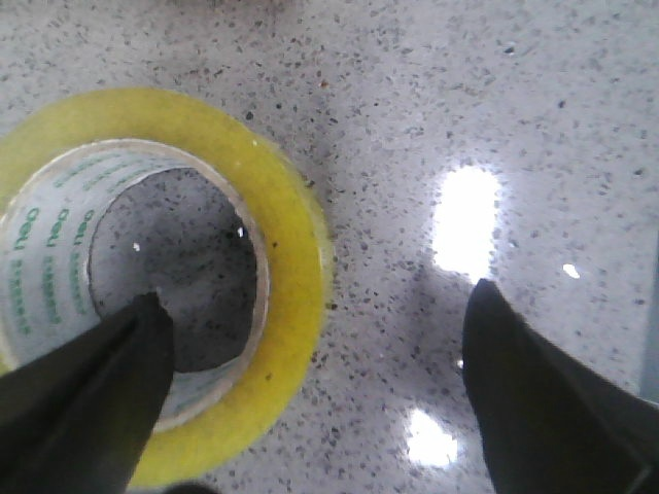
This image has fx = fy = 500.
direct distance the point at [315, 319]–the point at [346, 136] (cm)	7.6
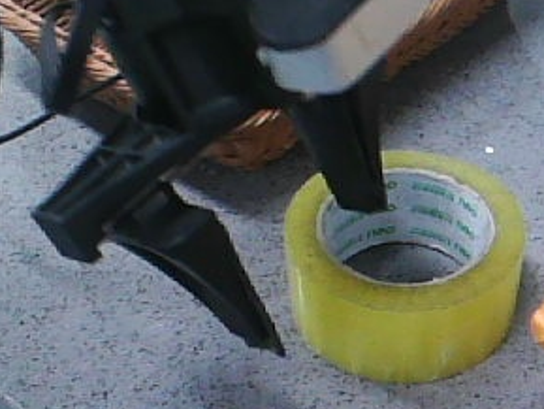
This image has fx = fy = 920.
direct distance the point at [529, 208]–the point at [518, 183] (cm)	2.1
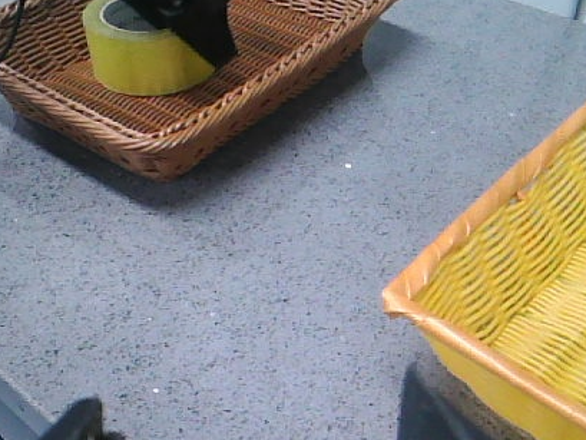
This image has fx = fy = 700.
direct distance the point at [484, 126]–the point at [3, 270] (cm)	38.7
